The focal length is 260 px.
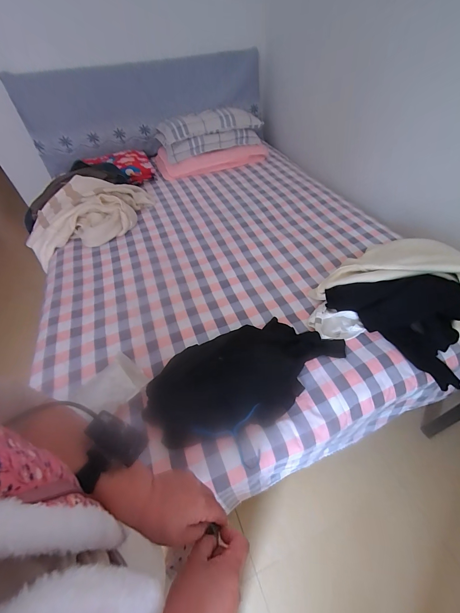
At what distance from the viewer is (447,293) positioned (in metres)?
0.697

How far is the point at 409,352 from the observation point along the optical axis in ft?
2.609

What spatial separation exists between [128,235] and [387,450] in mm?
1519

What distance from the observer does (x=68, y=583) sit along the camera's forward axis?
161 millimetres

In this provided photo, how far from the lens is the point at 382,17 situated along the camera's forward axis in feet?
2.070

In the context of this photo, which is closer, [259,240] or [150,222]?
[259,240]

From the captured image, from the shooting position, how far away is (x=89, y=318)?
3.141 ft

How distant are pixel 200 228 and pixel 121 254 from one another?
383mm

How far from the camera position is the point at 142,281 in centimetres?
105.7

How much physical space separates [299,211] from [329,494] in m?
1.279

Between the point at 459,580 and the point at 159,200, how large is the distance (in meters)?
2.052

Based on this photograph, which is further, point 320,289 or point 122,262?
point 122,262

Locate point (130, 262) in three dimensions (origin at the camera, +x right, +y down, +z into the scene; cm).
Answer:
(-42.9, -19.5, 115.1)

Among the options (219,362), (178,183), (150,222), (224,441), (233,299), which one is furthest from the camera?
(178,183)

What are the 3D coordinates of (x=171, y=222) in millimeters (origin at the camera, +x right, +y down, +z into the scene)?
(-298, -439, 1342)

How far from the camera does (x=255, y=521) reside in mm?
1039

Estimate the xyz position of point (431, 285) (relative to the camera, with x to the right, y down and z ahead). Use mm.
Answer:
(564, -63, 719)

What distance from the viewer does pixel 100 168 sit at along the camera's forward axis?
153.0 centimetres

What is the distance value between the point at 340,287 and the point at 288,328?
0.734ft

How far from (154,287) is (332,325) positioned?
2.149 ft

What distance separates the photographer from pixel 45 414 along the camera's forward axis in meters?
0.321

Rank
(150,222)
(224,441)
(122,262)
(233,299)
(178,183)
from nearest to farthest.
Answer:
1. (224,441)
2. (233,299)
3. (122,262)
4. (150,222)
5. (178,183)

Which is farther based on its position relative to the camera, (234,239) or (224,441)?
(234,239)
